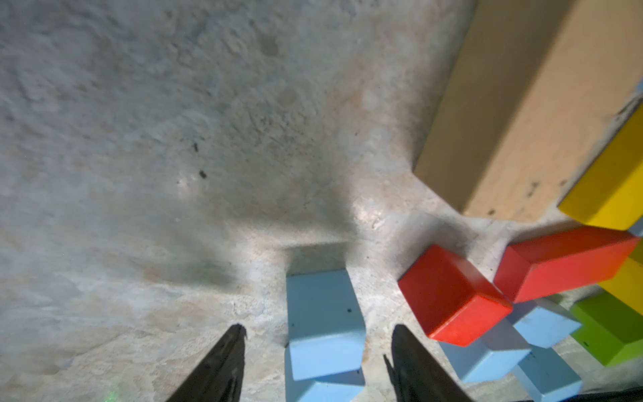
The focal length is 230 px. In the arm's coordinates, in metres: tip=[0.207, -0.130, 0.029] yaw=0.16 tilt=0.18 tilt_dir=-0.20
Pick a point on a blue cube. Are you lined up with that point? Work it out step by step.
Blue cube: at (326, 323)
Going straight down, the gripper lands at: (317, 332)
Gap right in the picture: about 0.002 m
Gap up in the picture: about 0.009 m
Picture right, in the arm's axes = (cos(yaw), sin(yaw)) = (cos(0.16), sin(0.16)) = (0.987, 0.159)
Picture up, in the arm's axes = (-sin(yaw), cos(yaw)) = (-0.159, 0.987)
Move = gap right * picture right + gap up * picture up = 0.002 * (0.987, 0.159) + 0.009 * (-0.159, 0.987) = (0.001, 0.009) m
Goal = tip + move = (0.207, -0.130) + (0.001, 0.009) = (0.208, -0.121) m
Distance to move = sqrt(0.001^2 + 0.009^2) = 0.009 m
Lined up (within 0.02 m)? 0.009 < 0.02, so yes
